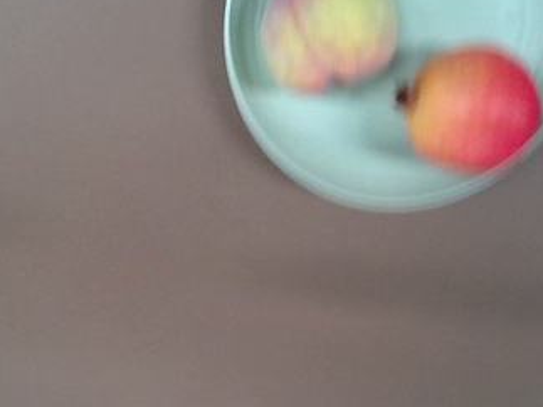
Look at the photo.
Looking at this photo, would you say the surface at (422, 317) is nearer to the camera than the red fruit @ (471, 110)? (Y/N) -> N
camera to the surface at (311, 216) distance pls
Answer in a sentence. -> The estimated depth of the surface at (311, 216) from the camera is 47.0 cm.
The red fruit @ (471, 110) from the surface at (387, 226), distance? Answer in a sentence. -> The vector from the red fruit @ (471, 110) to the surface at (387, 226) has a length of 12.0 cm.
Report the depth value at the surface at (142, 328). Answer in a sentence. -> Looking through the camera, the surface at (142, 328) is about 49.2 cm away.
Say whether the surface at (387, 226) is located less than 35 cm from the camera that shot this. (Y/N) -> N
